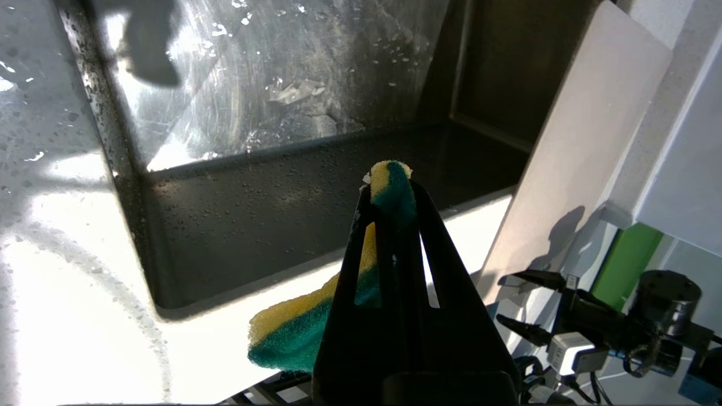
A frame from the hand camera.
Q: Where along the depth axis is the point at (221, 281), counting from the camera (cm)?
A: 28.8 cm.
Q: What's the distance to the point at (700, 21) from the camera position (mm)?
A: 481 mm.
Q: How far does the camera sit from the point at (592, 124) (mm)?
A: 470 mm.
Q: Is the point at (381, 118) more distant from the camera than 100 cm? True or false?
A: False.
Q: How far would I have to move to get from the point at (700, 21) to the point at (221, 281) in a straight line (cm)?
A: 65.3 cm.
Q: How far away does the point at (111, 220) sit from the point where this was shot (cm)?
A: 20.1 cm.
